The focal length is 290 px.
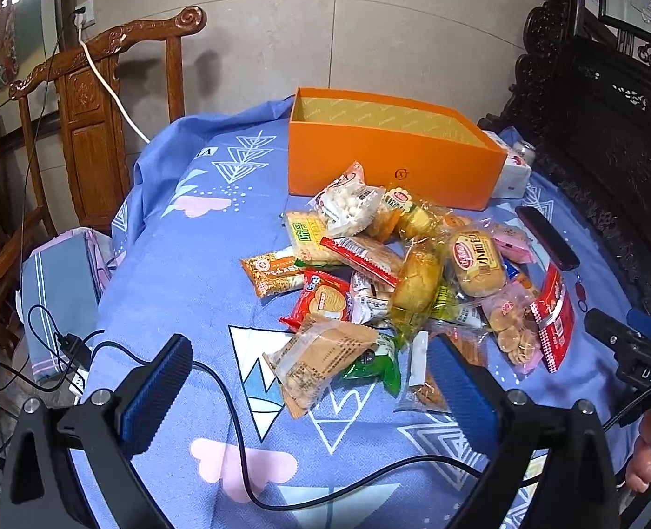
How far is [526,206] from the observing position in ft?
1.568

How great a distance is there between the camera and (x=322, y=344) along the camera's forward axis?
0.207 meters

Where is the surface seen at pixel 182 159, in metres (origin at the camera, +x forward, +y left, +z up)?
(0.498, 0.286, 0.212)

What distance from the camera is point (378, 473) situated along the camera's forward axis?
0.567ft

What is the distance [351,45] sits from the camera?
0.507 meters

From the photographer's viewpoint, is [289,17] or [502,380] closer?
[502,380]

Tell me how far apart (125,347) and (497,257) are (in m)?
0.386

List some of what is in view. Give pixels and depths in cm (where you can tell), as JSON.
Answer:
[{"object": "black cable", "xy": [229, 398]}, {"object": "blue patterned cloth", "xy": [183, 286], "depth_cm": 28.9}, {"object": "tan cake packet", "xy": [318, 360], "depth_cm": 20.5}, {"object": "carved wooden chair", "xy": [95, 105], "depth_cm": 41.8}]

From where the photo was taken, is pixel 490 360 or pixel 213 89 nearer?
pixel 490 360

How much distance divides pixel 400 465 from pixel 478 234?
0.228 metres

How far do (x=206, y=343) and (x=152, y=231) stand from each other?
211mm

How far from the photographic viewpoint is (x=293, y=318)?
25.3cm

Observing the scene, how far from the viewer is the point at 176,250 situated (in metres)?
0.324

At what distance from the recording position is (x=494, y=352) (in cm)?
25.6

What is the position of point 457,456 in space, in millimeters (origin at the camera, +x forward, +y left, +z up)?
(184, -114, -163)

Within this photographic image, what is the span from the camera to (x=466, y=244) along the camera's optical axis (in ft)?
0.849

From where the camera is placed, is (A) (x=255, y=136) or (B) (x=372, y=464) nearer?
(B) (x=372, y=464)

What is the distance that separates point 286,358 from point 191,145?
49.7cm
